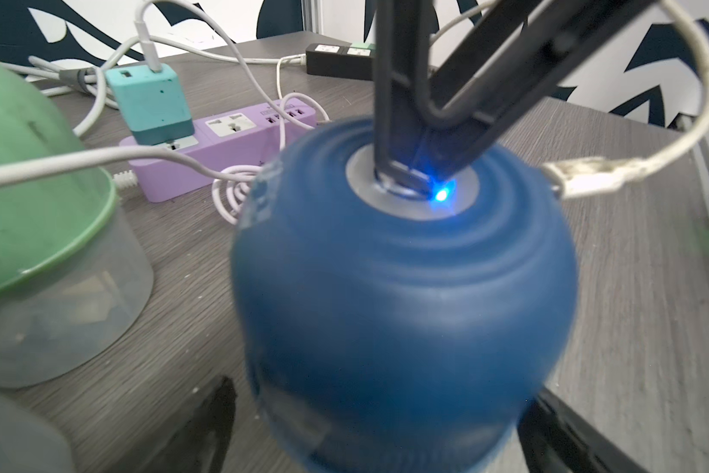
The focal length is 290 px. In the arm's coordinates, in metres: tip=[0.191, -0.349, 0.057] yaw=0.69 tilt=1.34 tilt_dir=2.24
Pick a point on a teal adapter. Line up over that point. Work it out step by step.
Teal adapter: at (149, 103)
Going straight down, the gripper lands at: (360, 438)
Error right in the image: about -0.155 m
Error up in the image: about 0.169 m
Image right, in the arm's axes = (cos(yaw), sin(yaw)) = (cos(0.69), sin(0.69)) = (0.771, 0.637)
Image up, in the arm's axes = (-sin(yaw), cos(yaw)) = (-0.637, 0.771)
Move = error right * image right + error up * image up = -0.155 * (0.771, 0.637) + 0.169 * (-0.637, 0.771) = (-0.227, 0.032) m
Target = tip + move = (0.191, -0.349) + (-0.227, 0.032) = (-0.036, -0.317) m
Length of the move = sqrt((-0.227)^2 + 0.032^2) = 0.229 m
Already lined up (within 0.02 m)? 0.229 >= 0.02, so no
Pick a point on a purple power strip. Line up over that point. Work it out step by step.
Purple power strip: at (222, 137)
Going straight down, the gripper lands at: (360, 438)
Error right in the image: about -0.117 m
Error up in the image: about 0.185 m
Image right, in the arm's axes = (cos(yaw), sin(yaw)) = (cos(0.69), sin(0.69)) = (0.771, 0.637)
Image up, in the arm's axes = (-sin(yaw), cos(yaw)) = (-0.637, 0.771)
Move = error right * image right + error up * image up = -0.117 * (0.771, 0.637) + 0.185 * (-0.637, 0.771) = (-0.208, 0.068) m
Target = tip + move = (0.191, -0.349) + (-0.208, 0.068) = (-0.017, -0.281) m
Length of the move = sqrt((-0.208)^2 + 0.068^2) = 0.219 m
Already lined up (within 0.02 m)? 0.219 >= 0.02, so no
